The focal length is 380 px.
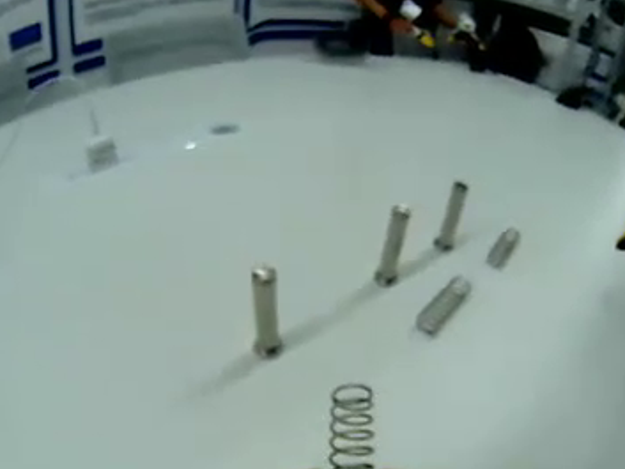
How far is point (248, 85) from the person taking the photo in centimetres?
73.7

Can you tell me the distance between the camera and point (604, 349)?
21.0 centimetres

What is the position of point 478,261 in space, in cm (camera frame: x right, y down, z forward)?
(13.6, 1.9, 28.6)

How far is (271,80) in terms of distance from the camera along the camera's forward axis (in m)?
0.785

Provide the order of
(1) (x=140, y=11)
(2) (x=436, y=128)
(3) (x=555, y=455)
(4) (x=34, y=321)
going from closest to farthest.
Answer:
(3) (x=555, y=455) < (4) (x=34, y=321) < (2) (x=436, y=128) < (1) (x=140, y=11)

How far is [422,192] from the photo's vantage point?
377 mm

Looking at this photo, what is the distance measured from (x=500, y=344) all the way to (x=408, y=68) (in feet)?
3.722

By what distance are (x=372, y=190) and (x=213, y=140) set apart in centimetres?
22.5

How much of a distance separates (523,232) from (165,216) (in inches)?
13.28

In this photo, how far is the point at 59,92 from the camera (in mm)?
1571

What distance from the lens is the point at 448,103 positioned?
2.479ft

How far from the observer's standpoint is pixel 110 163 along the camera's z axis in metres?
0.397

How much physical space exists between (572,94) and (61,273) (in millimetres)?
1679

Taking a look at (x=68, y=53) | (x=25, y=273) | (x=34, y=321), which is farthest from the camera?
(x=68, y=53)

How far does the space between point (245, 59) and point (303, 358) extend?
108.1 cm

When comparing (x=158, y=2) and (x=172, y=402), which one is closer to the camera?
(x=172, y=402)

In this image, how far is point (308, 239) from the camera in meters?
0.296

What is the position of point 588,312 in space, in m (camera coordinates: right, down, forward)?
(0.225, 0.055, 0.242)

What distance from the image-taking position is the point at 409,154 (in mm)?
460

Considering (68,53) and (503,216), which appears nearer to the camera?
(503,216)

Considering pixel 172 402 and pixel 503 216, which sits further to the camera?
pixel 503 216

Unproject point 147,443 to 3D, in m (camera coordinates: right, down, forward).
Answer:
(-0.085, 0.099, 0.153)

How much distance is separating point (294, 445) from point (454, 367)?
104mm
